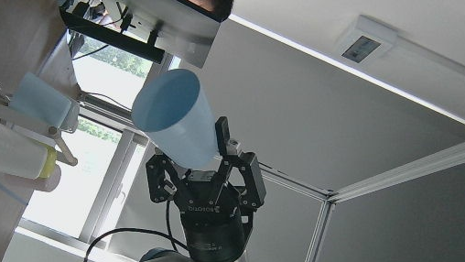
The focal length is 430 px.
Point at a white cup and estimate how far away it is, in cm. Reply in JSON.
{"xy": [172, 112], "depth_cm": 45.2}
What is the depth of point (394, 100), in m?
2.876
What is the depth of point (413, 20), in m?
2.259
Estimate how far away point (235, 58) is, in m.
2.803
